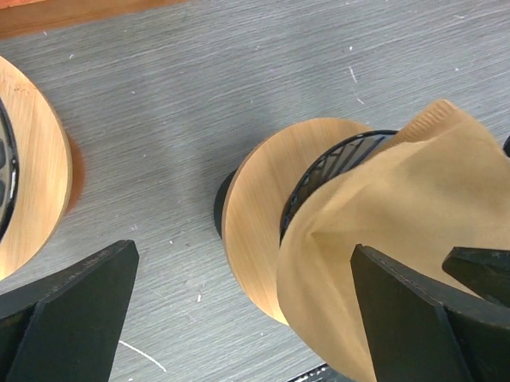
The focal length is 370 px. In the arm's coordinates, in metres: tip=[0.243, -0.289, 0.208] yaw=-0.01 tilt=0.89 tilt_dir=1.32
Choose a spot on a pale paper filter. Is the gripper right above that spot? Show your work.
Pale paper filter: at (428, 199)
Spot straight below the gripper: (218, 240)
Offset right in the picture ≈ 0.063 m
Offset up in the picture ≈ 0.021 m
Picture right, in the arm's axes = (cos(yaw), sin(yaw)) = (cos(-0.01), sin(-0.01)) = (1.000, -0.010)
Picture up, in the arm's axes = (-sin(yaw), cos(yaw)) = (0.010, 1.000)
Move = offset right × picture right + offset up × picture up = 0.063 × (1.000, -0.010) + 0.021 × (0.010, 1.000) = (0.063, 0.020) m
New position = tip + move = (0.243, -0.289) + (0.063, 0.020) = (0.306, -0.269) m
Distance to move = √(0.063² + 0.020²) = 0.066 m
Lined up (within 0.02 m)? 0.066 ≥ 0.02, so no
